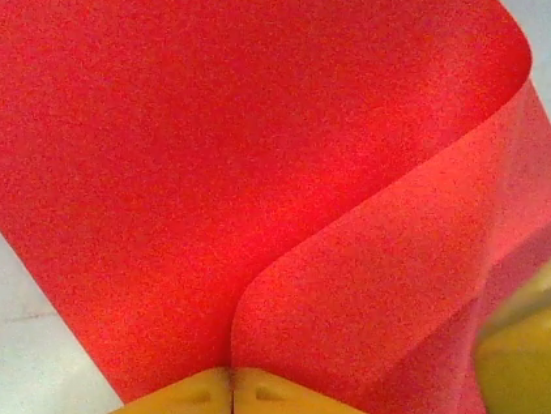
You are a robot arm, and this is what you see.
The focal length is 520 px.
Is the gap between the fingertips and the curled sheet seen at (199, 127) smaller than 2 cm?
nope
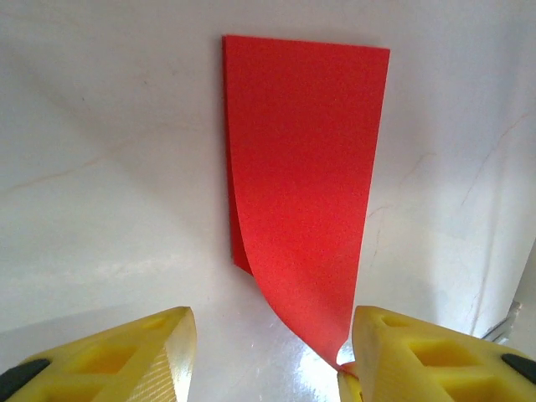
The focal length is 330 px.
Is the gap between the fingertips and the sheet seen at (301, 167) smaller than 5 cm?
nope
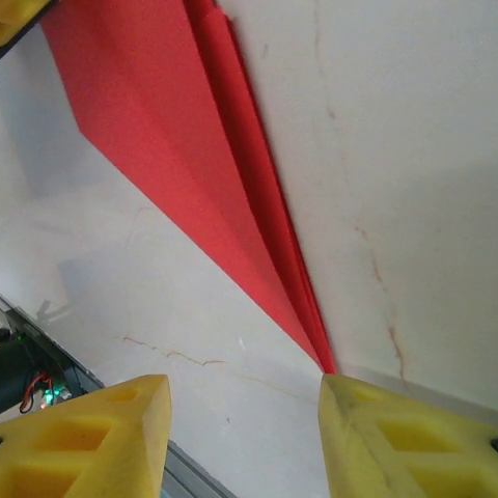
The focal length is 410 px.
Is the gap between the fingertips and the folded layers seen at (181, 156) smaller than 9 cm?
yep
